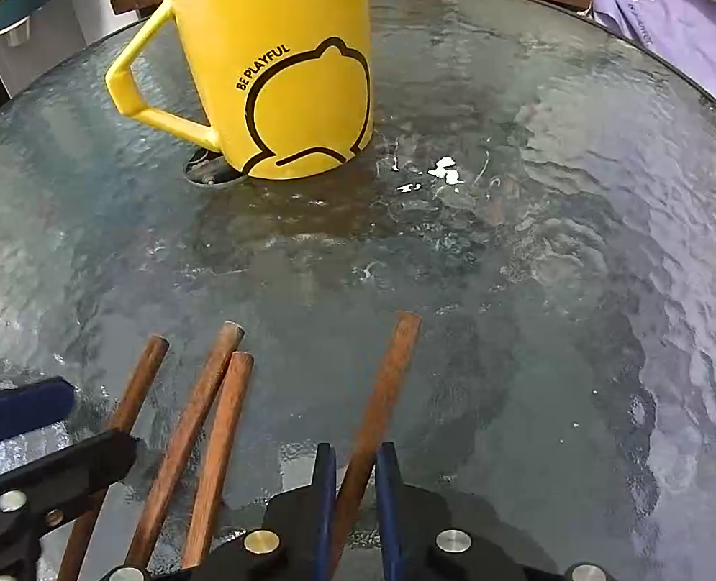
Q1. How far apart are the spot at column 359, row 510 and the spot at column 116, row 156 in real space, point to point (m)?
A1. 0.244 m

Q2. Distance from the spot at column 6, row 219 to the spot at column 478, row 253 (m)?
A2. 0.283 m

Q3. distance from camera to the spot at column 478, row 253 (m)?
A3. 0.172 m

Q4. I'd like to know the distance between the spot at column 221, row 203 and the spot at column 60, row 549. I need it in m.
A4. 0.163 m

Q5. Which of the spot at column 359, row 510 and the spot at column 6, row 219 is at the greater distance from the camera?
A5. the spot at column 6, row 219

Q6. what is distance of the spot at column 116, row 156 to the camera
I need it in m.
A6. 0.238 m

